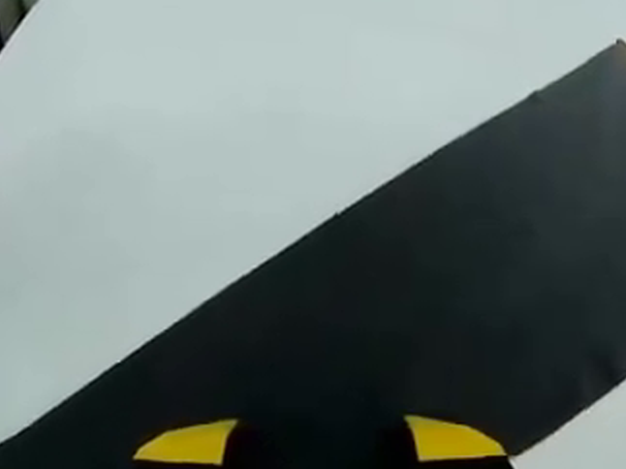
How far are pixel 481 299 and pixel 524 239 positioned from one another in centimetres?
3.6

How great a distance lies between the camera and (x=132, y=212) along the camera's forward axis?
0.171 metres

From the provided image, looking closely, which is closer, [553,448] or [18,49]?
[553,448]

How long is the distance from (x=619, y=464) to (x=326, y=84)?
0.743 feet

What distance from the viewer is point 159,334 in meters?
0.142

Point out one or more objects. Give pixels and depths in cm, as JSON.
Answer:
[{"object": "white table", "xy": [268, 26], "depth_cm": 24.1}]

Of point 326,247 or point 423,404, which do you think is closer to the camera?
point 423,404

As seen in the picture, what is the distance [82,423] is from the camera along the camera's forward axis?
12.4 cm

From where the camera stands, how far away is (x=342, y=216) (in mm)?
166

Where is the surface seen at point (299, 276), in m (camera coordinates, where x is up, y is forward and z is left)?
(-0.016, 0.153, 0.005)

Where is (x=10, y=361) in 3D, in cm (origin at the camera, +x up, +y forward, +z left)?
(-5.4, 13.6, 13.0)

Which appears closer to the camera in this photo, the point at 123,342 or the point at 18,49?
the point at 123,342

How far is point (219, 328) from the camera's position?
14.3 cm

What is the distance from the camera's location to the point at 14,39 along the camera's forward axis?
27.7 cm

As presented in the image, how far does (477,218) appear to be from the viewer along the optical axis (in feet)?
0.538

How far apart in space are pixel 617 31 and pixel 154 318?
0.412m

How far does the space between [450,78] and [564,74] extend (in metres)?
0.089

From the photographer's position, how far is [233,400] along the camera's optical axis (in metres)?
0.129
